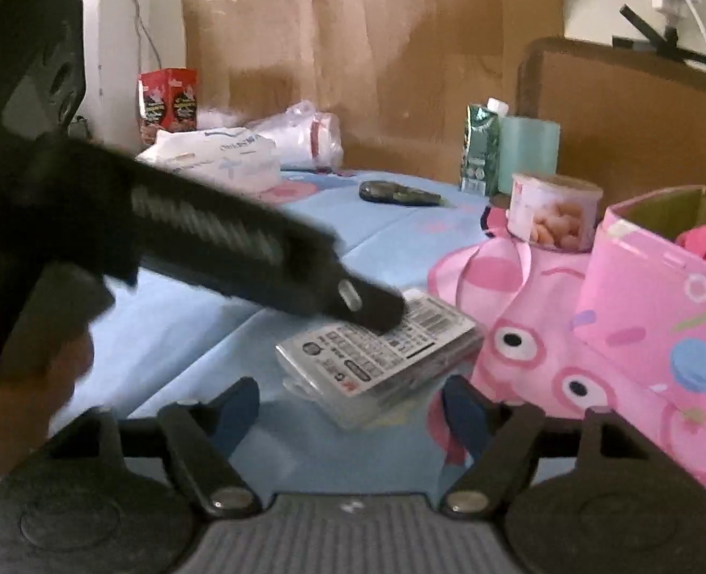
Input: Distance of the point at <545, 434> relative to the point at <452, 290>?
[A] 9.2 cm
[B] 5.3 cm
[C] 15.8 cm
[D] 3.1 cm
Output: C
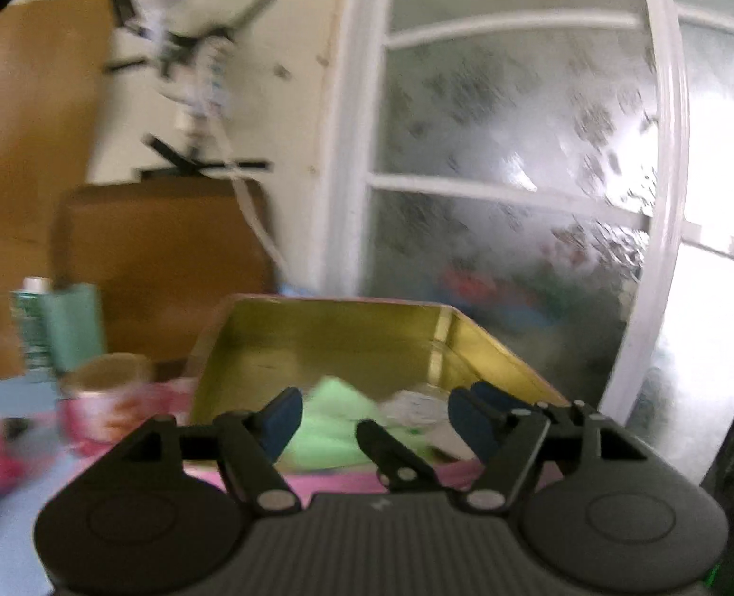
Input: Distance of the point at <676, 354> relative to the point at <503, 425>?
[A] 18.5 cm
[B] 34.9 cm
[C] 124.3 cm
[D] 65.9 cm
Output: B
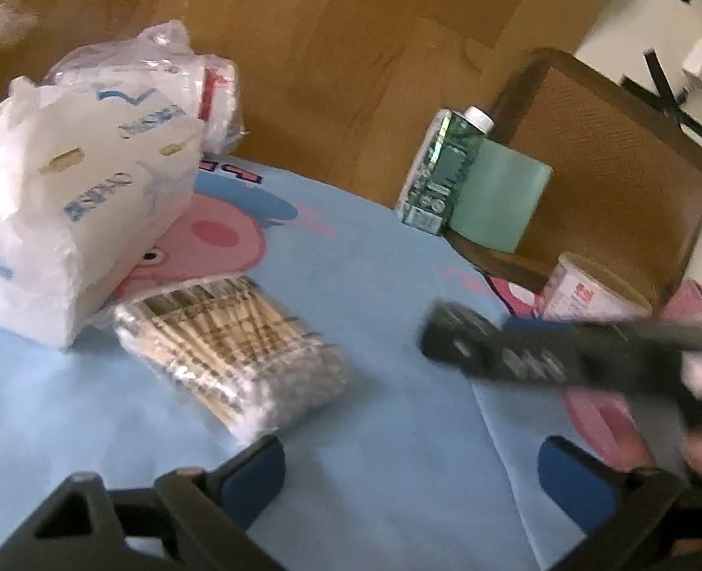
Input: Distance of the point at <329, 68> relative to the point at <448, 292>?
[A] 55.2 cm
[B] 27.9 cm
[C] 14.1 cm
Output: B
